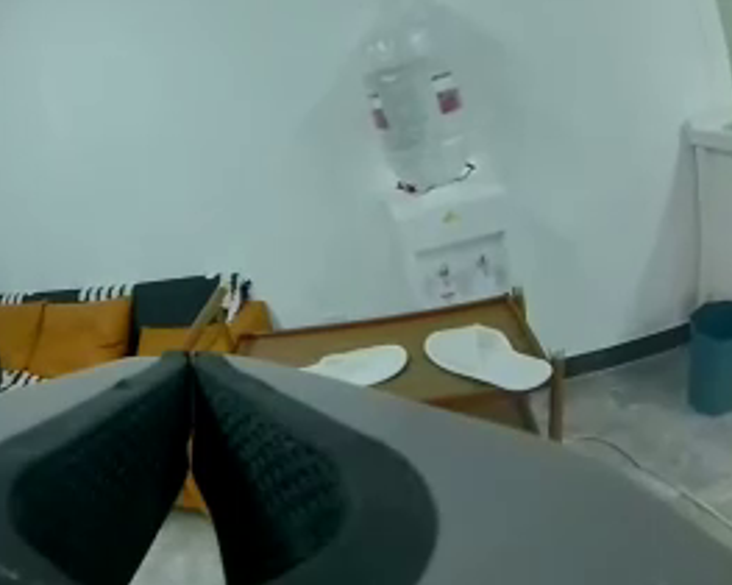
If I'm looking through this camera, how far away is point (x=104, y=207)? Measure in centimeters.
It's about 149.5 cm away.
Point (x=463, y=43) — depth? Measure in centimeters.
Point (x=463, y=43) sits about 122.3 cm away.
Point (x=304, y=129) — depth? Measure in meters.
Depth: 1.349 m.
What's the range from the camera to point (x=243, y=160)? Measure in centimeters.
I'd say 140.0 cm.
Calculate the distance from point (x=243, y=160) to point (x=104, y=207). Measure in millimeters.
It's about 673 mm.
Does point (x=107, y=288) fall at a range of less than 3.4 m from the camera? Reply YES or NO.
YES
